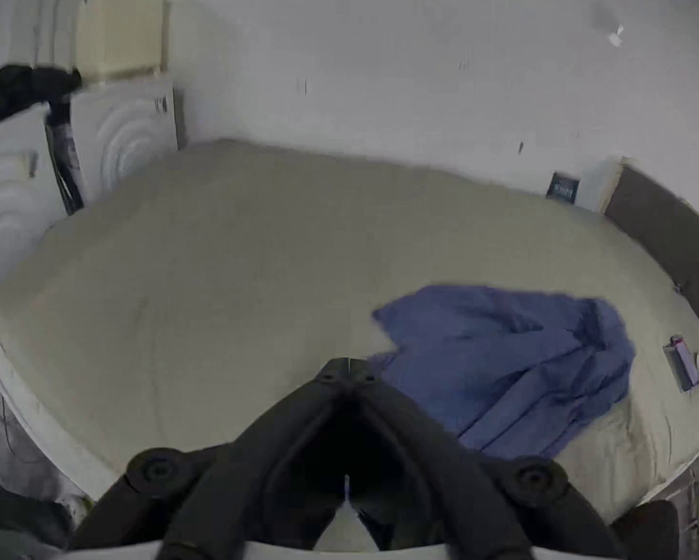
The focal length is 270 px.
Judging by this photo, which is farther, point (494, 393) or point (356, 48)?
point (356, 48)

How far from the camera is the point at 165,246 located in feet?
1.453

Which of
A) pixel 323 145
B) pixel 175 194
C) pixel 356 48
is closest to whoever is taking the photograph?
pixel 175 194

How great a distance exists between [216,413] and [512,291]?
49.1cm

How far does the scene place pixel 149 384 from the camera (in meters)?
0.261

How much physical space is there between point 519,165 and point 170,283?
1307mm

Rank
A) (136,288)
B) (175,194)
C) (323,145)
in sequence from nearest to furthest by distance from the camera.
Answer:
(136,288)
(175,194)
(323,145)

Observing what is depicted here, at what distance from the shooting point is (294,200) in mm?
627

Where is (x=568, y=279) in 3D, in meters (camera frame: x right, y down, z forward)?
(0.514, 0.015, 0.509)

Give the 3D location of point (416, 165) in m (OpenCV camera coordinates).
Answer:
(0.287, -0.479, 1.061)

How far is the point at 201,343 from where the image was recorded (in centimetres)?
31.6

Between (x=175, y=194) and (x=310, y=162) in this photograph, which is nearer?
(x=175, y=194)

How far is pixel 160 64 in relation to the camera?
0.776m

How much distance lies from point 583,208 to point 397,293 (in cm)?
126.5

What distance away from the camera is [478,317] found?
37.7 centimetres

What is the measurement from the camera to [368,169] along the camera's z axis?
89.3 cm

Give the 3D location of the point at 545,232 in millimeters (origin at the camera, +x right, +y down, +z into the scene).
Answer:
(603, -130, 688)

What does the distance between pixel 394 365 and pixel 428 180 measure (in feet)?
2.453

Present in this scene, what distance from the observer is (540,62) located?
2.204 feet

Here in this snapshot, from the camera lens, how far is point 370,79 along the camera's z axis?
86.0cm

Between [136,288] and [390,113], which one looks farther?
[390,113]

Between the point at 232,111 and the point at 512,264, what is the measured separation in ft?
4.046

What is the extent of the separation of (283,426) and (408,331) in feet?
1.026
